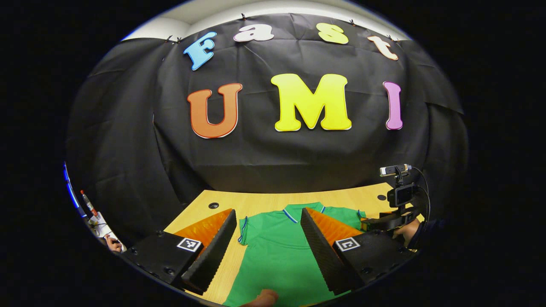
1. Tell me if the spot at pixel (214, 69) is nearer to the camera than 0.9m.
yep
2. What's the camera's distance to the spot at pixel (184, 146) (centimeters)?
Somewhere near 60.3cm.
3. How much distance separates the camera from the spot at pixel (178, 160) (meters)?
The spot at pixel (178, 160) sits about 0.621m away.
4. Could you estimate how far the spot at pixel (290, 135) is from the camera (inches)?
That's 22.1in.
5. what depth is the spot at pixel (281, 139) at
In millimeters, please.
Looks like 568mm.
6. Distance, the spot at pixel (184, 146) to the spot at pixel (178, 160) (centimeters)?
Around 10.1cm.
